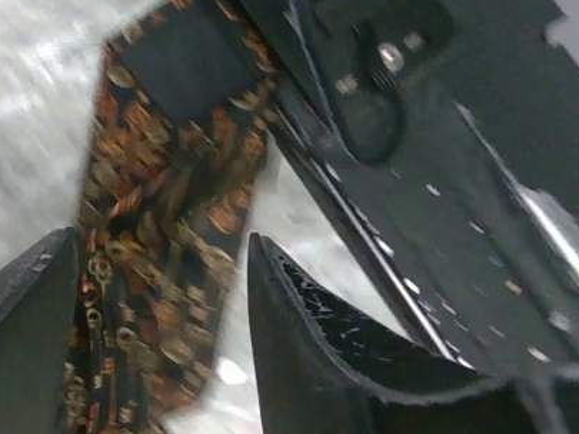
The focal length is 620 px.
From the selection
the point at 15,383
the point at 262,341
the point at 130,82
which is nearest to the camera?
the point at 15,383

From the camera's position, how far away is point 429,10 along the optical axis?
27.4cm

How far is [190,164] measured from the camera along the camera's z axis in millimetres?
270

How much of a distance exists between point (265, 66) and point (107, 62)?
7.1cm

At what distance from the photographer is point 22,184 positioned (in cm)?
26.5

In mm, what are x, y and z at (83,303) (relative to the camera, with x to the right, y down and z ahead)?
(-90, 38, 263)

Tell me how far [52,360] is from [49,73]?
0.621 ft

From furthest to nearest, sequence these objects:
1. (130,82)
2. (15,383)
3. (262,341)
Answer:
(130,82)
(262,341)
(15,383)

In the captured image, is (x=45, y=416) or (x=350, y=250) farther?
(x=350, y=250)

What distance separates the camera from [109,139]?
0.878 ft

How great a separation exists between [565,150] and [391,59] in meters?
0.08

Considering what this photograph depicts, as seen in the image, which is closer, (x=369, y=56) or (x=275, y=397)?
(x=275, y=397)

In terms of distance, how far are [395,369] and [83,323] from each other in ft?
0.71

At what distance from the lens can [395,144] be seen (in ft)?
0.91

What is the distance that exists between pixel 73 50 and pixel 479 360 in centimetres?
22.4

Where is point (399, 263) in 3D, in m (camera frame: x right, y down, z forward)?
(0.046, 0.019, 0.278)

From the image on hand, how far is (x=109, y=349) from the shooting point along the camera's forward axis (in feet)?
0.87

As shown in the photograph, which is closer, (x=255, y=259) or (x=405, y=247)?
(x=255, y=259)

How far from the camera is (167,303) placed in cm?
26.6

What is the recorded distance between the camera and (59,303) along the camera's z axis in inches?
4.70

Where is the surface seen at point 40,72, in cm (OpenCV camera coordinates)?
(-11.4, -6.7, 26.6)

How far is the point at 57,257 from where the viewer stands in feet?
0.39

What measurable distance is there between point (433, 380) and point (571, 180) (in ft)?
0.78
